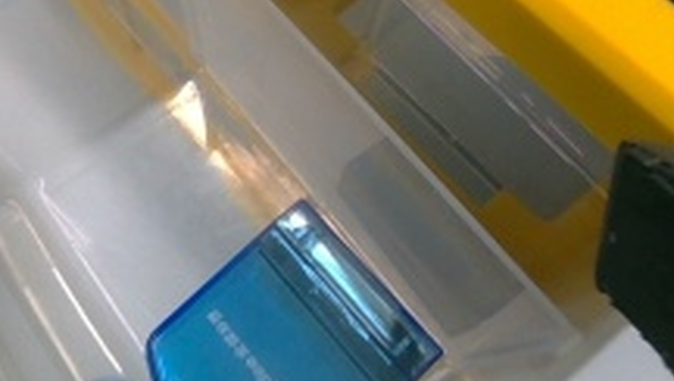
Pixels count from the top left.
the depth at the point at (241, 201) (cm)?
Around 41.5cm.

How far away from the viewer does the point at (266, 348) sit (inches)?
Around 6.5in.

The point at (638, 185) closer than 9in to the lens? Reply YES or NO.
YES.

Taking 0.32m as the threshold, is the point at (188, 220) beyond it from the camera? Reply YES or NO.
YES.

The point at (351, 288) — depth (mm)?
Around 170mm.

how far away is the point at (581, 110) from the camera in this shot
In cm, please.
Around 12.0cm.

